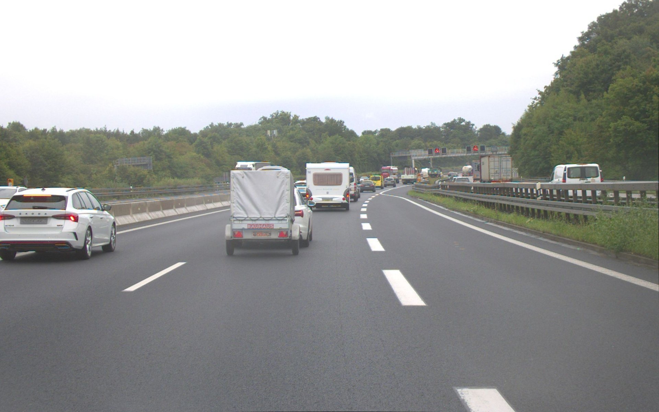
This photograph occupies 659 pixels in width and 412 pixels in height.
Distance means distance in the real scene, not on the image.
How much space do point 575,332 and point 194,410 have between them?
5.37 m

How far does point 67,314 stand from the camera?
13.8 metres

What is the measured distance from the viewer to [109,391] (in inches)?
344

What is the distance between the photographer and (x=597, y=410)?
7813 millimetres

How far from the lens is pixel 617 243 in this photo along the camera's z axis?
978 inches

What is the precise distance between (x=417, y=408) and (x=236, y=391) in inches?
56.3

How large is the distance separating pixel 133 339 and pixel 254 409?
3.81m

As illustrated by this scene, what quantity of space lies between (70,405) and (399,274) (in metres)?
12.0

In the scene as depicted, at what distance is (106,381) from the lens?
9166 millimetres

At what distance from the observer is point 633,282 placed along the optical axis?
18197 mm

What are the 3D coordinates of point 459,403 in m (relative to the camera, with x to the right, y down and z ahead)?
(0.92, 1.39, 8.15)

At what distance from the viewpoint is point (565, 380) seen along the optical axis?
9128 mm

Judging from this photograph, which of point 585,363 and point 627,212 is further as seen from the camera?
point 627,212

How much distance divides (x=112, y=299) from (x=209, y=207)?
156 feet

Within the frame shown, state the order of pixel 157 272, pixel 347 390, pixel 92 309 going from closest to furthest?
pixel 347 390, pixel 92 309, pixel 157 272

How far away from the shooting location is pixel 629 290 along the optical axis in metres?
16.8

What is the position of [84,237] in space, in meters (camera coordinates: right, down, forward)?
(-4.68, 0.69, 22.68)

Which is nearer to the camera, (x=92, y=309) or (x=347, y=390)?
(x=347, y=390)

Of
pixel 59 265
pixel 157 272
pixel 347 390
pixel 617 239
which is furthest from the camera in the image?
pixel 617 239

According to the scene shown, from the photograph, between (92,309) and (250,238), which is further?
(250,238)

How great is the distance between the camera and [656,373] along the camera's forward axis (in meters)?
9.53

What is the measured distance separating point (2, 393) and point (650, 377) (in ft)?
16.3

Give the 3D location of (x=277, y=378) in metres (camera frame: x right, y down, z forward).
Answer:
(-0.38, 1.36, 9.17)
